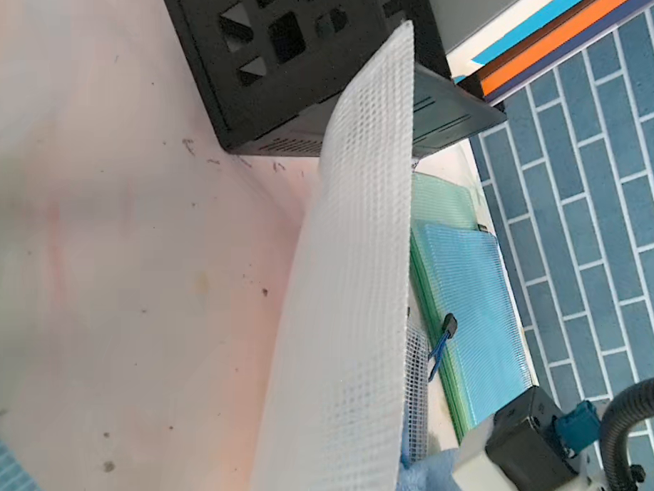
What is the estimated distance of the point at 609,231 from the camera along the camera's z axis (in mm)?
609

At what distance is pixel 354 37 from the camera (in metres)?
0.201

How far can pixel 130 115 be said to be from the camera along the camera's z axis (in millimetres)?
204

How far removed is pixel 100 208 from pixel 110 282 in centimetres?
2.4

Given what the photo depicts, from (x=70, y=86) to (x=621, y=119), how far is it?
62.3 centimetres

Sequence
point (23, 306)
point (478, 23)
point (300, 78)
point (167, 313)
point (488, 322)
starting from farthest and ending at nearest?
point (488, 322)
point (478, 23)
point (300, 78)
point (167, 313)
point (23, 306)

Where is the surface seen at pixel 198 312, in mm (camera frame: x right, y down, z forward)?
(-46, 25, 197)

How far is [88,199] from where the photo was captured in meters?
0.180

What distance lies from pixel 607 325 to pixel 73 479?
67.8cm

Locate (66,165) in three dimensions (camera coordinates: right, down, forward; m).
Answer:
(-0.077, -0.021, 0.178)

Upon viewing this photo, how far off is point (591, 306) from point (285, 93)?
23.39 inches

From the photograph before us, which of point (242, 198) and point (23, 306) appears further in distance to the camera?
point (242, 198)

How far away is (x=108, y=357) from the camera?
0.166 metres

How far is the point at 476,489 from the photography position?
0.180 metres

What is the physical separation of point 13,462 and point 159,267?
7.1 cm

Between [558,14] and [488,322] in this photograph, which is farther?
[488,322]

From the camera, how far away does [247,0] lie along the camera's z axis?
22.1 cm

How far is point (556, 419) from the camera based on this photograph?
0.566 feet

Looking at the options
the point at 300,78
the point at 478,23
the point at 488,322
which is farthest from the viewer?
the point at 488,322

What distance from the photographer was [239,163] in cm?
24.4

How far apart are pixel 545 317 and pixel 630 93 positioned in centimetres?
31.3

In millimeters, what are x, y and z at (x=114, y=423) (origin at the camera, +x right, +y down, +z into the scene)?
(-61, 51, 160)

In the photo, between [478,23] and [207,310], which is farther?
[478,23]
